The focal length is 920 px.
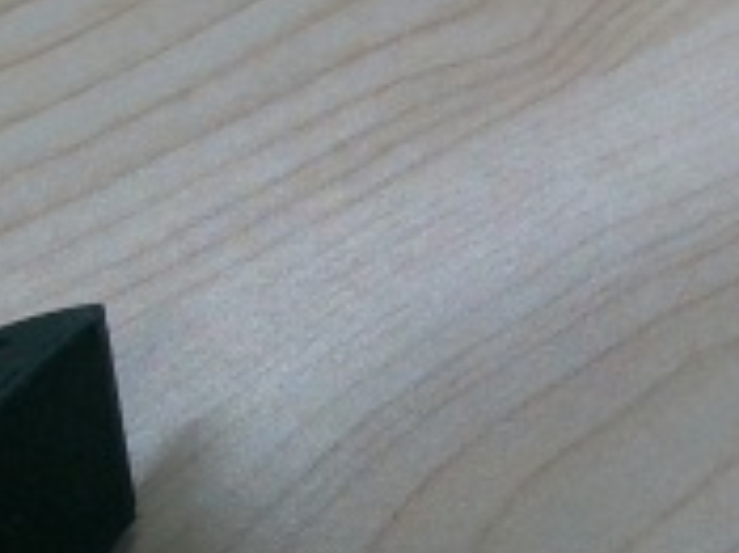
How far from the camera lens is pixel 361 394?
0.102 meters

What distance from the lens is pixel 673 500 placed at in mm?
92

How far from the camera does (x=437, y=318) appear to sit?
0.105 metres

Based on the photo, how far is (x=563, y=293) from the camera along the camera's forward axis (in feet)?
0.344

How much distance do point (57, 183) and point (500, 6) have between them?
0.061 m

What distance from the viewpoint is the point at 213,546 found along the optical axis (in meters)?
0.097

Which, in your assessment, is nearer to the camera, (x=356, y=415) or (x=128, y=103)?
(x=356, y=415)

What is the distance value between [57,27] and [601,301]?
0.081 meters

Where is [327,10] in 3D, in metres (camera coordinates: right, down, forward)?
(-0.005, -0.036, 0.128)

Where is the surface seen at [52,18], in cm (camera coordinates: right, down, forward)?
(-4.2, -3.4, 13.2)

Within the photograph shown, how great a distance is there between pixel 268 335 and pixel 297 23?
0.149 ft

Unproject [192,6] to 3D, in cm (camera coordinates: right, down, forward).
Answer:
(-2.3, -3.6, 13.0)

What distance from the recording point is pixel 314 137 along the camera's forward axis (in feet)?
0.388

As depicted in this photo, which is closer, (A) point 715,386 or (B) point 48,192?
(A) point 715,386

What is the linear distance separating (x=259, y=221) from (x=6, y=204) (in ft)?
0.102

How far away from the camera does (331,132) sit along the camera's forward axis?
0.118 metres

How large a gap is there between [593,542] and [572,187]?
43 mm

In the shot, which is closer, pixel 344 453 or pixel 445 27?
pixel 344 453

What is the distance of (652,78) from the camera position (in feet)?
0.384

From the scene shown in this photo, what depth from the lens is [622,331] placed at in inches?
4.01

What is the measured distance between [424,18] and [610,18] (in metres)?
0.025
